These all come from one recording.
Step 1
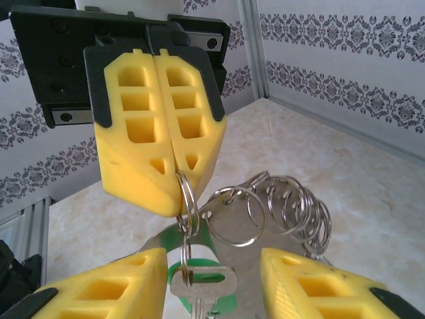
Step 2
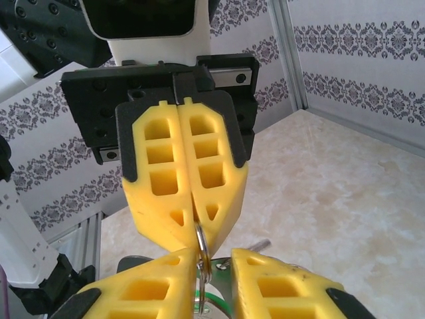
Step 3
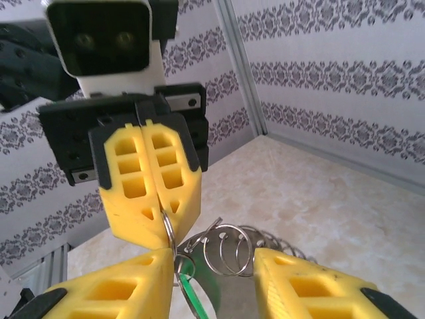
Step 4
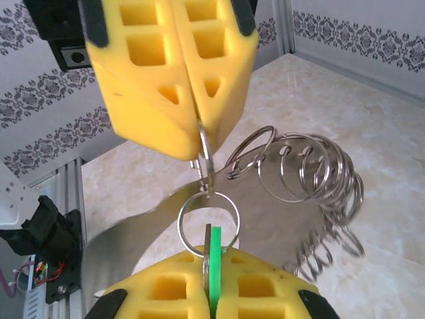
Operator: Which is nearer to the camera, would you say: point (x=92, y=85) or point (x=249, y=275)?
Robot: point (x=249, y=275)
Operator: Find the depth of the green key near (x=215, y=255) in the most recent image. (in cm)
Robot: around 6.9 cm
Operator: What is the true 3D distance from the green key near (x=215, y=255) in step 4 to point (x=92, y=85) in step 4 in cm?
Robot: around 71.8 cm
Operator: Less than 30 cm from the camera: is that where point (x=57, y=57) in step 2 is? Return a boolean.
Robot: true
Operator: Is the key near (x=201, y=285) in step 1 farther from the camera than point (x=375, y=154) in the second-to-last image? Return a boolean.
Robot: false
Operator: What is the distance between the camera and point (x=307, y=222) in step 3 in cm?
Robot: around 53.3 cm
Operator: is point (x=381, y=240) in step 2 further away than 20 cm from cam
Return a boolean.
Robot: true
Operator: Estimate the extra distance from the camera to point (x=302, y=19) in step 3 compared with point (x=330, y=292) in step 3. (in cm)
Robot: around 51.0 cm
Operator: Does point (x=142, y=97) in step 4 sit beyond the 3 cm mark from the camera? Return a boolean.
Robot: true
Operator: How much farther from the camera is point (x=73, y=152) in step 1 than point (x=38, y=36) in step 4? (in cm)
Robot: 13.6 cm
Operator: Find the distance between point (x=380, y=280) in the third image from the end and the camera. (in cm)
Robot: around 36.9 cm
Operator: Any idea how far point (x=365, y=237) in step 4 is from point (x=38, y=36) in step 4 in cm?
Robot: around 74.7 cm
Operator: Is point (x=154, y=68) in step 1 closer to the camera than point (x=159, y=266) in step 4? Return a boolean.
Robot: false
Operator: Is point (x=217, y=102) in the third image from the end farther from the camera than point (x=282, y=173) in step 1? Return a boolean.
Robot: false
